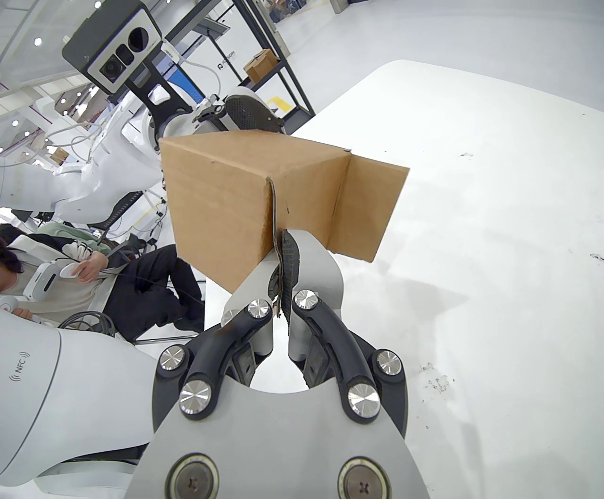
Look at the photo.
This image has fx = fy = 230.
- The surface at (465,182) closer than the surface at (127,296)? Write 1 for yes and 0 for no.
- 1
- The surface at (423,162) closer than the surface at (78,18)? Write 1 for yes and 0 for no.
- 1
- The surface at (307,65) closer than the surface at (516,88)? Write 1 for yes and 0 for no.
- 0
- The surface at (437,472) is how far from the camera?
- 149 millimetres
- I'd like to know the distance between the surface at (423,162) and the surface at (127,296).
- 1111 millimetres
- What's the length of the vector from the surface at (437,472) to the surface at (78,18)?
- 5833 millimetres
